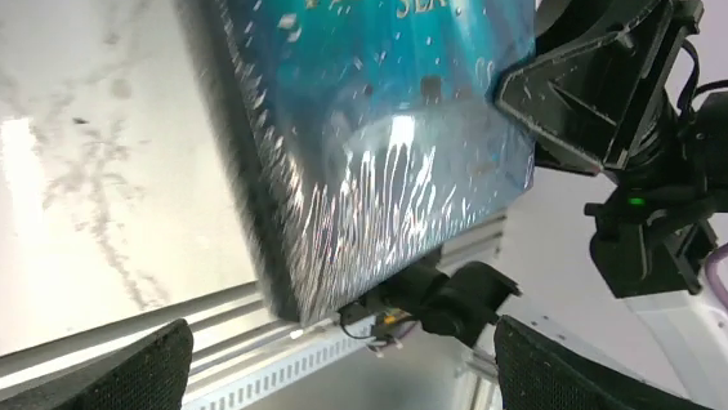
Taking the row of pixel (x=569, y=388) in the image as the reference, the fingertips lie above it.
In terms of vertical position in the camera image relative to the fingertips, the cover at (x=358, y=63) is further up.
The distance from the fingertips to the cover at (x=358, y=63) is 9 centimetres.
